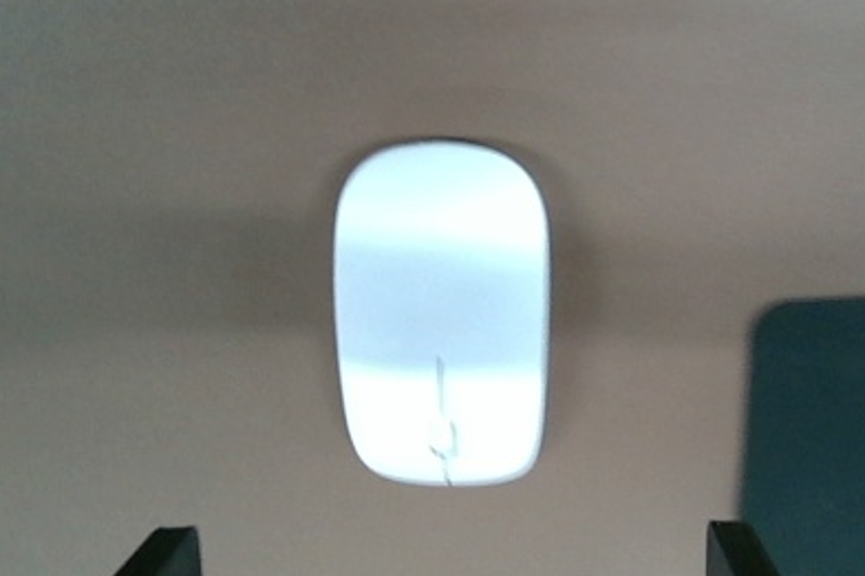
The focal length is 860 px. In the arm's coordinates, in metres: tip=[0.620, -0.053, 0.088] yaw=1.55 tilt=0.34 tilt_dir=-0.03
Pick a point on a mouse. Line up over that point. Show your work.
Mouse: at (442, 352)
Spot straight below the gripper: (475, 311)
Error right in the image ≈ -0.010 m
Error up in the image ≈ -0.013 m
Image right, in the arm's axes = (cos(yaw), sin(yaw)) = (cos(1.55), sin(1.55)) = (0.021, 1.000)
Image up, in the arm's axes = (-sin(yaw), cos(yaw)) = (-1.000, 0.021)
Move = error right * image right + error up * image up = -0.010 * (0.021, 1.000) + (-0.013) * (-1.000, 0.021) = (0.013, -0.010) m
New position = tip + move = (0.620, -0.053) + (0.013, -0.010) = (0.633, -0.063) m
Length of the move = sqrt(0.013^2 + (-0.010)^2) = 0.016 m
Lined up before moving (within 0.02 m)? 0.016 < 0.02, so yes
